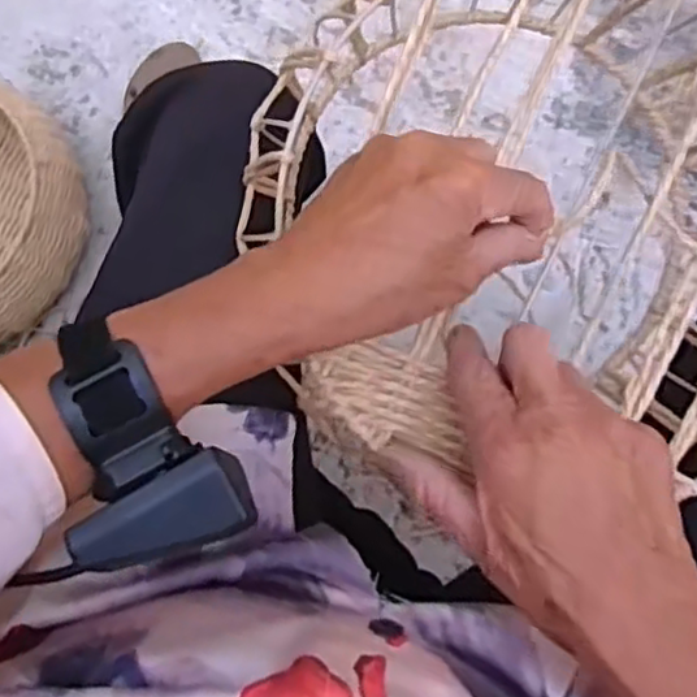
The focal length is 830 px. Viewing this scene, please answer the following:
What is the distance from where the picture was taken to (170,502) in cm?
32.7

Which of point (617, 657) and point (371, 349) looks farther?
point (371, 349)

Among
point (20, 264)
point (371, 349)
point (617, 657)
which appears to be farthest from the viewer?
point (20, 264)

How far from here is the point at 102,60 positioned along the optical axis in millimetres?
958

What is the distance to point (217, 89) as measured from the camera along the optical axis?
0.472m

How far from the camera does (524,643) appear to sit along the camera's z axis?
15.91 inches

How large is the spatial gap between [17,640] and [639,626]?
247 mm

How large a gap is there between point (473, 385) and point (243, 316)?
122 millimetres

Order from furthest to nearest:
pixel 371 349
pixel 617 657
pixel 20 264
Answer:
pixel 20 264 → pixel 371 349 → pixel 617 657

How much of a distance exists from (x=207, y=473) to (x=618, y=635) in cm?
16.2

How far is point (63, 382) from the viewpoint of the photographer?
1.010 feet

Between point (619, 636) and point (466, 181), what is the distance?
6.97 inches

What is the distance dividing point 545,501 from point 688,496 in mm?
125

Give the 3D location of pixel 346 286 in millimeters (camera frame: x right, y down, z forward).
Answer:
(-2, -25, 330)

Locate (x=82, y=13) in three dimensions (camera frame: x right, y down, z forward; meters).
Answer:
(-0.337, -0.425, 0.970)

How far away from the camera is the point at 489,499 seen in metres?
0.373

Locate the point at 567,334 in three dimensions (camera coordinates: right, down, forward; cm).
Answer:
(23.6, -2.3, 99.2)

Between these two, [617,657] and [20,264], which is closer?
[617,657]

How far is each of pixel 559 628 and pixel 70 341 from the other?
21.9 cm

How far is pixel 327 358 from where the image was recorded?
40.6 cm

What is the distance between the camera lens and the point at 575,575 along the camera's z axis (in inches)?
14.10

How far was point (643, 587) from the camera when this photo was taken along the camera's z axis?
0.357m
